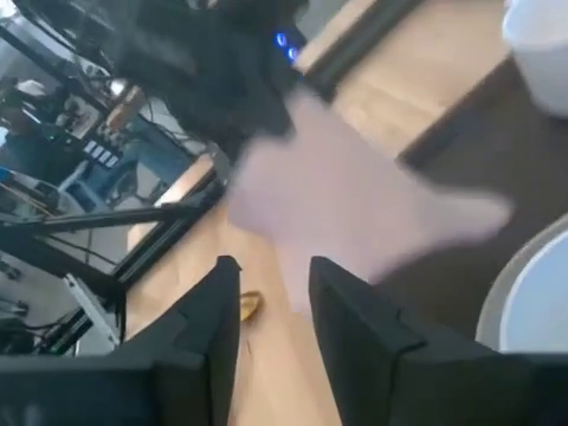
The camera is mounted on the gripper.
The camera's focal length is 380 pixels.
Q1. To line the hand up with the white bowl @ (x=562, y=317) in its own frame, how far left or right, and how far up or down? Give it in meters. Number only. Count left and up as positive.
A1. (-0.158, -0.067)

